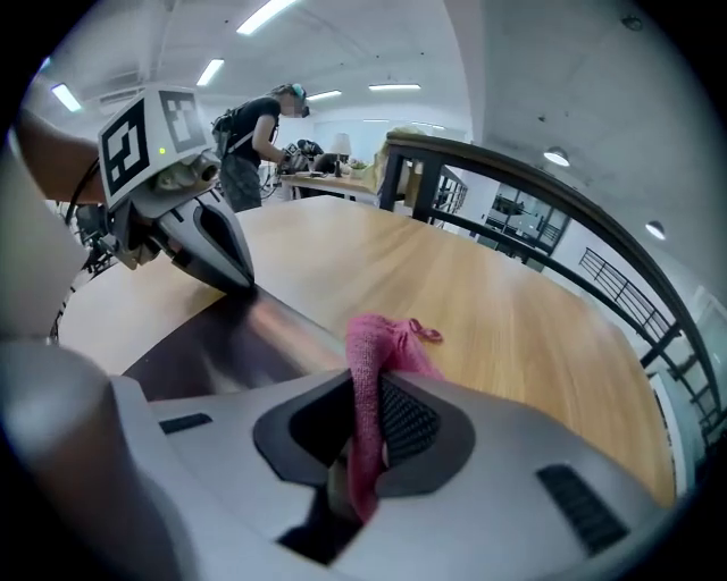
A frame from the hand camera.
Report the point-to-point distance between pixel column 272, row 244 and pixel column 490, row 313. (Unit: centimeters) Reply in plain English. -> Between pixel column 272, row 244 and pixel column 490, row 313, the distance is 32.8 cm.
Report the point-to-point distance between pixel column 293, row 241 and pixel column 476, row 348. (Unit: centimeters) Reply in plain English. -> Between pixel column 293, row 241 and pixel column 476, row 348, the distance is 29.1 cm.
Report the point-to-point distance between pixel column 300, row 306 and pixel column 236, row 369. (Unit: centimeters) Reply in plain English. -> Between pixel column 300, row 306 and pixel column 236, row 369, the distance is 7.7 cm.
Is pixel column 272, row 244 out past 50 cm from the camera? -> Nope.
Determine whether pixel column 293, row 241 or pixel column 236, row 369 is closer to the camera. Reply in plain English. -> Looking at pixel column 293, row 241 and pixel column 236, row 369, what sits nearer the lens is pixel column 236, row 369.
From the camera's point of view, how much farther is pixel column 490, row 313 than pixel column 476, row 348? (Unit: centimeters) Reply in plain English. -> Relative to the camera, pixel column 490, row 313 is deeper than pixel column 476, row 348 by 4.4 cm.
